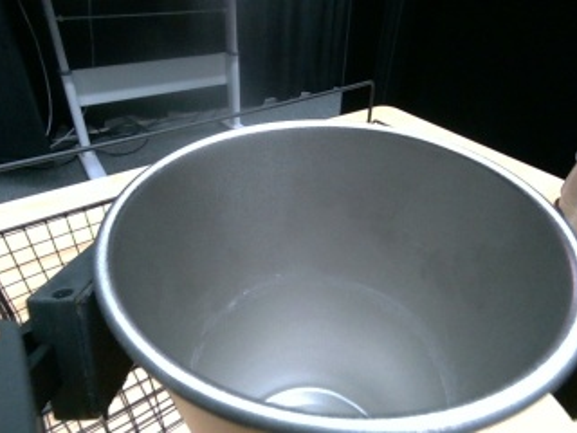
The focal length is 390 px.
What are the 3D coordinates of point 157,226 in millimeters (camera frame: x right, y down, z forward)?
(-27, 2, 80)

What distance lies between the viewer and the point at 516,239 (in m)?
0.074

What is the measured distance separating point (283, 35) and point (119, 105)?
1016 millimetres

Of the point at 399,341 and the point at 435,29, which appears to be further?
the point at 435,29

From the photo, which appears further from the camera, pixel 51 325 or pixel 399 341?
pixel 399 341

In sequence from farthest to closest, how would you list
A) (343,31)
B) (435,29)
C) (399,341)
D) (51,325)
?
(343,31)
(435,29)
(399,341)
(51,325)

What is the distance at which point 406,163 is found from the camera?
0.301ft

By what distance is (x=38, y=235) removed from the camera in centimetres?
35.8

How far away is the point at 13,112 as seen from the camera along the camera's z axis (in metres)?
1.358

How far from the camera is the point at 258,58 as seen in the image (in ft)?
7.444

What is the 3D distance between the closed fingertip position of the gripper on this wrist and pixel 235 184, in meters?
0.031

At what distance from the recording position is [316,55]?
2.461 m

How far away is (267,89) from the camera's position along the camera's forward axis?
94.59 inches

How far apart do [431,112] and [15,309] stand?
4.792 ft

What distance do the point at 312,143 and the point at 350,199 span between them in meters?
0.018

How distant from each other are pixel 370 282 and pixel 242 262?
0.036 m

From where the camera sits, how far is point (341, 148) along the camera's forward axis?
96 millimetres

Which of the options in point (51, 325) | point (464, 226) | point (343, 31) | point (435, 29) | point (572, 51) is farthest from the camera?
point (343, 31)

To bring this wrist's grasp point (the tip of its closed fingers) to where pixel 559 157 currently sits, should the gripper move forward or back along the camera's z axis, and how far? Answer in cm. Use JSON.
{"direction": "forward", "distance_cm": 101.6}

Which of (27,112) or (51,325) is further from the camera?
(27,112)

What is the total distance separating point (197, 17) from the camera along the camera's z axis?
6.325 feet

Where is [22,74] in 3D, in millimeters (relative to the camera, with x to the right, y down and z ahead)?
(-900, -479, 1282)

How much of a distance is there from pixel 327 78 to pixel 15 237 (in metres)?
2.476

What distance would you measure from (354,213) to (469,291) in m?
0.033

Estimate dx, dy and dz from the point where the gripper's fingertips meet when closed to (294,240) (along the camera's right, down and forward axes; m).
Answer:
(-0.006, 0.000, -0.004)

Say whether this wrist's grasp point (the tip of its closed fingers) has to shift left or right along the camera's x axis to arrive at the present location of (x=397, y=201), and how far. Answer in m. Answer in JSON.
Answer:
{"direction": "right", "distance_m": 0.019}

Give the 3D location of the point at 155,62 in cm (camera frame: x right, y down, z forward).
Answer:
(-57.3, -66.6, 166.3)
